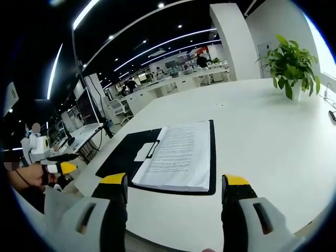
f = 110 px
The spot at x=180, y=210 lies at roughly 18.6 cm from the camera.
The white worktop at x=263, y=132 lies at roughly 27.2 cm from the camera.
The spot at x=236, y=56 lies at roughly 186.1 cm from the camera.
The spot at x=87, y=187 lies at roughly 31.9 cm from the camera.
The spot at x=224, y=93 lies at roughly 67.9 cm from the camera.
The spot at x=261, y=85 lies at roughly 61.3 cm from the camera.
